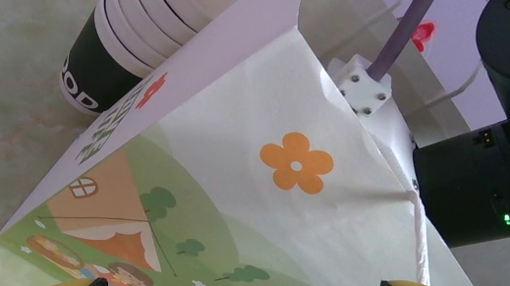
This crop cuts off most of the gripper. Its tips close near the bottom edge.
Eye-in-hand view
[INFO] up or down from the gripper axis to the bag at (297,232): Down.
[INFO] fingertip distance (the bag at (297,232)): 6.9 centimeters.
